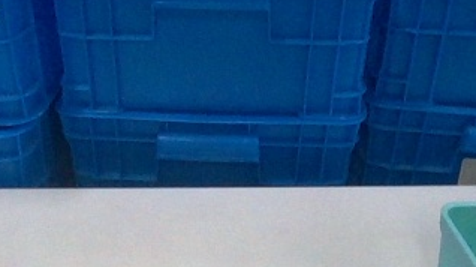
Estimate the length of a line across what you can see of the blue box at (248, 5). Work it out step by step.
Real size ~ 28.8 cm
Opposite edges: (56, 5), (371, 5)
Apparent size = 371 - 56 = 315 px
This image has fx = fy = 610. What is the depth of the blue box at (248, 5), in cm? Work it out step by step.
Depth = focal length * real size / apparent size = 610 * 28.8 / 315 = 55.8 cm
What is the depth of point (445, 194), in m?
0.586
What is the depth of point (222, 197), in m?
0.574
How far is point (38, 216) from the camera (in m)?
0.545
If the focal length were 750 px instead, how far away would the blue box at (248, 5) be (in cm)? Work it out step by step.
Depth = focal length * real size / apparent size = 750 * 28.8 / 315 = 68.6 cm
